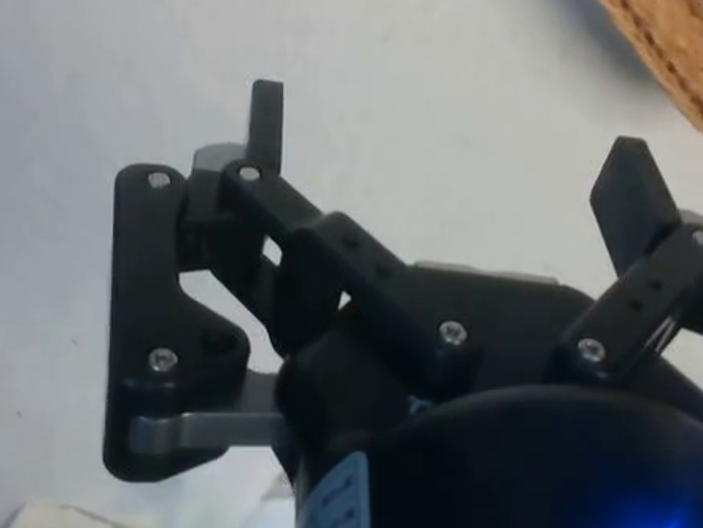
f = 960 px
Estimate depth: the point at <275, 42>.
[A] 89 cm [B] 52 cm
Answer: [B] 52 cm
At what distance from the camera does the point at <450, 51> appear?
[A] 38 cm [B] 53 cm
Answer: [B] 53 cm
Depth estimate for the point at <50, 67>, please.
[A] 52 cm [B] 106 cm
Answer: [A] 52 cm
